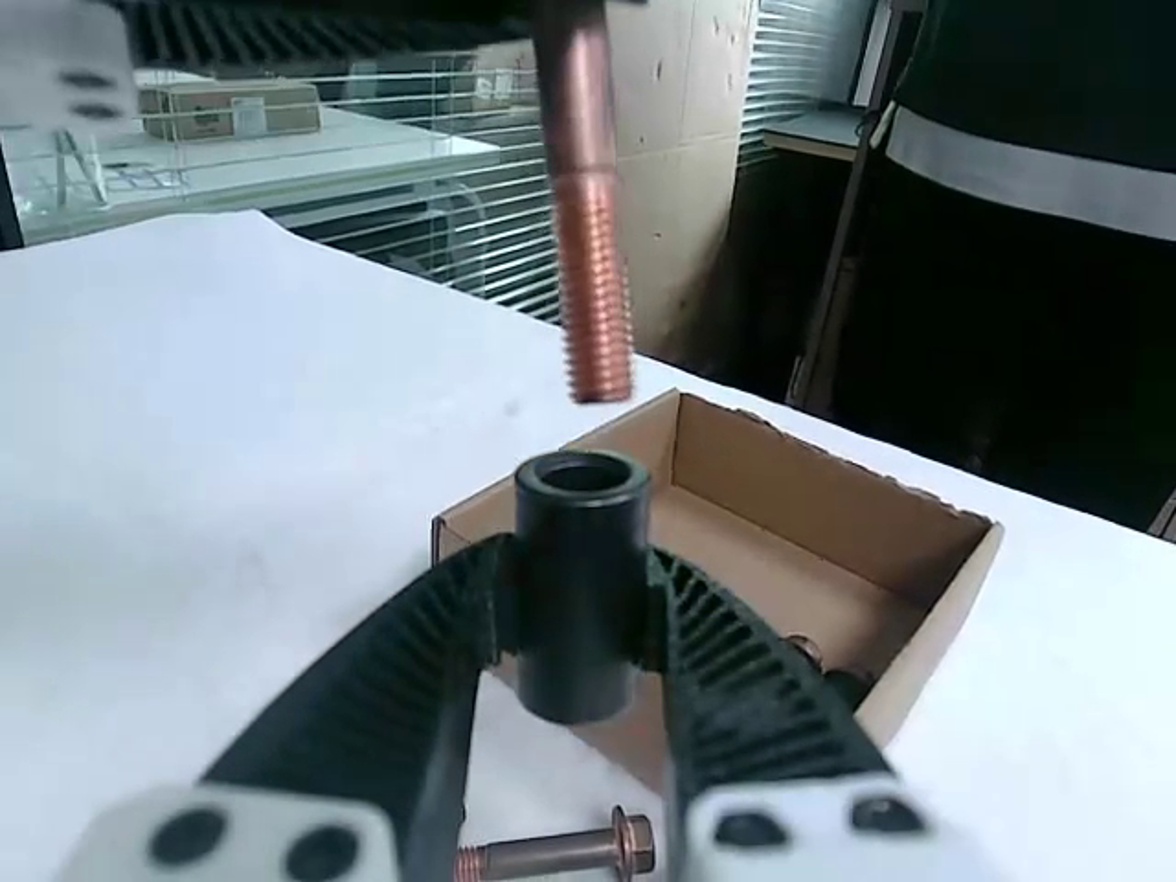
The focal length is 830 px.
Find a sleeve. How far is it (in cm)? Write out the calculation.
Location: (583, 579)
Edges: (582, 451), (582, 723)
Apparent span = 723 - 451 = 272 px
Real span: about 4.3 cm
Depth = focal length * real span / apparent span = 830 * 4.3 / 272 = 13.1 cm
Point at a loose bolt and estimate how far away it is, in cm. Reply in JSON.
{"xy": [554, 855], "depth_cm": 23.4}
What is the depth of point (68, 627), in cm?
30.7
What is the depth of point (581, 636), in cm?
12.6
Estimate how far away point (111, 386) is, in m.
0.461
